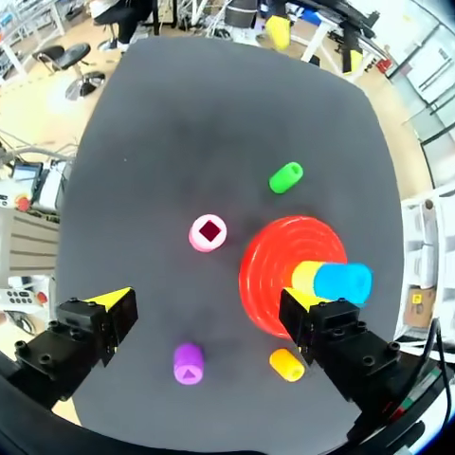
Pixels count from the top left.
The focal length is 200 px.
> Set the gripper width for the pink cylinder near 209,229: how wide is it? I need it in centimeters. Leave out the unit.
3.6
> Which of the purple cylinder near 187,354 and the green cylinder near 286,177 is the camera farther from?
green cylinder
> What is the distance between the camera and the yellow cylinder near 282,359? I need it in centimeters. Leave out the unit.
21.2
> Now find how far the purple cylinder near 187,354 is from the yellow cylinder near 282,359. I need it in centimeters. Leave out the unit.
12.7
